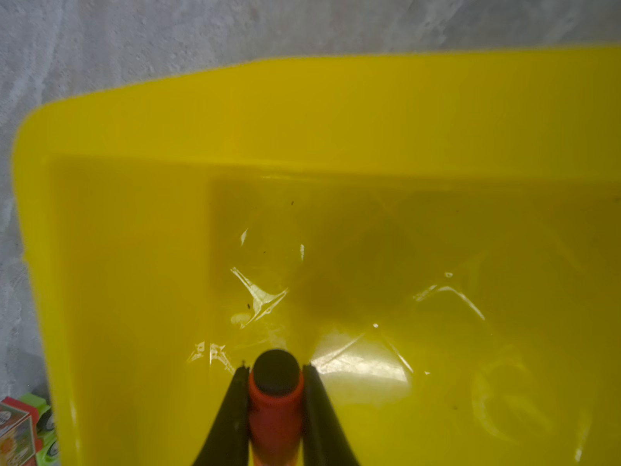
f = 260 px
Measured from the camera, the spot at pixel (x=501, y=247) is 11.0 cm away.
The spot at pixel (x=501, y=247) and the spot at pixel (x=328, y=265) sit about 6.5 cm from each other.
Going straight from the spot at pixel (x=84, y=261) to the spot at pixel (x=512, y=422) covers 16.6 cm.
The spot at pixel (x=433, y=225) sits 11.1 cm from the camera.
